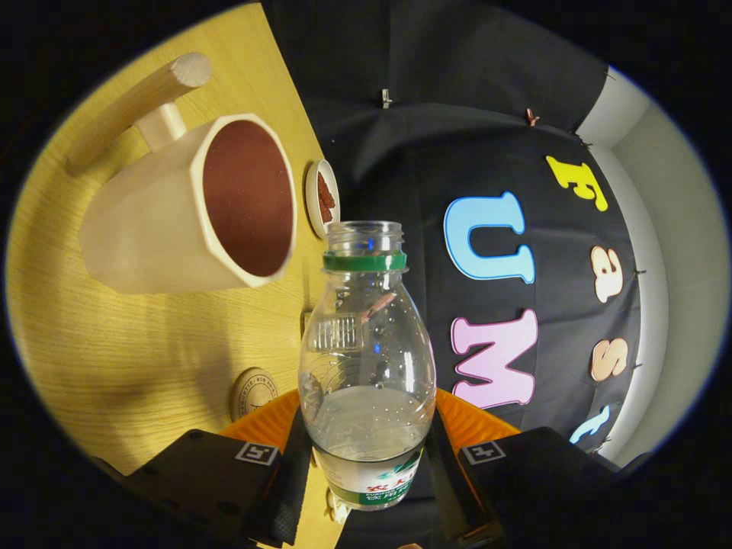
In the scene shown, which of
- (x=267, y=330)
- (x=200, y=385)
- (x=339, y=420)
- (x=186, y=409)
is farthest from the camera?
(x=267, y=330)

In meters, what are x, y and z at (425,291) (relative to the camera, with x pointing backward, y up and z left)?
(-0.673, -0.053, -0.163)

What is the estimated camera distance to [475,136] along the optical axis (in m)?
0.792

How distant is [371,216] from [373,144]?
35.7 cm

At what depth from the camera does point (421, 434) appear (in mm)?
86

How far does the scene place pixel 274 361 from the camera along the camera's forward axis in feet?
0.991

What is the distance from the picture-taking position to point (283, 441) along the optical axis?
75mm

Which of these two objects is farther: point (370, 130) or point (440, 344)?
point (370, 130)

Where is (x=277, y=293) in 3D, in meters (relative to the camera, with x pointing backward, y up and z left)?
(-0.343, -0.031, 0.128)

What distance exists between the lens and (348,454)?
0.267ft

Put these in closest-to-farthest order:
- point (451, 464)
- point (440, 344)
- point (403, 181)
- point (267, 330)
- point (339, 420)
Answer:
point (451, 464) < point (339, 420) < point (267, 330) < point (440, 344) < point (403, 181)

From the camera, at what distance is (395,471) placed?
0.082m

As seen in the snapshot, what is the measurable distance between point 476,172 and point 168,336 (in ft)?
3.049

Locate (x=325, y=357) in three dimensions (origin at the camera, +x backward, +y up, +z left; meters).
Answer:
(-0.089, -0.036, 0.015)

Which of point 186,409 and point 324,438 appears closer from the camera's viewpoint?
point 324,438

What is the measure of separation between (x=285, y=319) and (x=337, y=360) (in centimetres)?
29.3

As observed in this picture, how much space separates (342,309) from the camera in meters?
0.092

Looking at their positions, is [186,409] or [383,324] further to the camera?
[186,409]

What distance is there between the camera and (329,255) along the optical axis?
0.093m

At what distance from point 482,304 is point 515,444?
0.652 meters

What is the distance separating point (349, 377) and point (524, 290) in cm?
73.9

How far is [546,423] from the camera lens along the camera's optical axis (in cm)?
54.1

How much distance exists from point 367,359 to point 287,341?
29.9 cm
